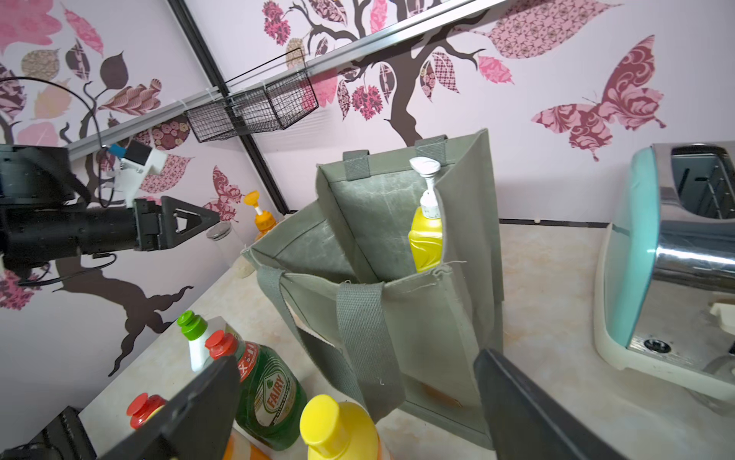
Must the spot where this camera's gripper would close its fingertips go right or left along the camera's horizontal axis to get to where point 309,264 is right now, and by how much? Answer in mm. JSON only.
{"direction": "left", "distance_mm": 68}

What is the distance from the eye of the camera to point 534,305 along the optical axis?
1.410ft

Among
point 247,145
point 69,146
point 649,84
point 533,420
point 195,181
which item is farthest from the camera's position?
point 247,145

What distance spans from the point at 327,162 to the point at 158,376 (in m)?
0.654

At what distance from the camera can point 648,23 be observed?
1.247 feet

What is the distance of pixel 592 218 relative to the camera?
54.6cm

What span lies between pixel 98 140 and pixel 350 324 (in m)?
0.750

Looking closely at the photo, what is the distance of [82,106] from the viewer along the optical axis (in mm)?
581

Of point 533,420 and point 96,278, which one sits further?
point 96,278

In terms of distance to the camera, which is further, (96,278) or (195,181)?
(195,181)

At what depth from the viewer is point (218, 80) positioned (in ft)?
2.616

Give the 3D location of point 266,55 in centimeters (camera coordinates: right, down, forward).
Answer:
(-24.7, -41.5, 69.4)

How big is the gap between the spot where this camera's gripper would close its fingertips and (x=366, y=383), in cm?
13.0

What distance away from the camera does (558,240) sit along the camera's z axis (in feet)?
1.685

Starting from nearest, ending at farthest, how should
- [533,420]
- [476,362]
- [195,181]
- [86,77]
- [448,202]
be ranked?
[533,420] < [476,362] < [448,202] < [86,77] < [195,181]

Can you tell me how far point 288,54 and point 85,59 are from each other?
17.74 inches

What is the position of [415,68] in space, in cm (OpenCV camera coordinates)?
(12.5, -30.8, 55.6)

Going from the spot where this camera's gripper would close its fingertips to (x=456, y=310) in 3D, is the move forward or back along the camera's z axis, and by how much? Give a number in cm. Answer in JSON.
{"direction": "forward", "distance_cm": 9.6}

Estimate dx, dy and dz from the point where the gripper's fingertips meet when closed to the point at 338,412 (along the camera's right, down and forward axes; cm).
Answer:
(-1.3, 6.8, 7.6)

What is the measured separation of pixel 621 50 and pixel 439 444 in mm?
613

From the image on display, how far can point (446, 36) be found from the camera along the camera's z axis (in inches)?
19.67

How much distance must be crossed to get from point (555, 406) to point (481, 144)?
0.264 meters

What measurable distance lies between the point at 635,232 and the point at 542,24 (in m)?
0.351

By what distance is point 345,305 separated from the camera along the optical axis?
19.4cm

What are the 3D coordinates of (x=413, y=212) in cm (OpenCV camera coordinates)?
(8.1, -1.2, 37.7)

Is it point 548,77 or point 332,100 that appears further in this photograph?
point 332,100

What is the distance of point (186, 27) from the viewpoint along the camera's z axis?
2.381 ft
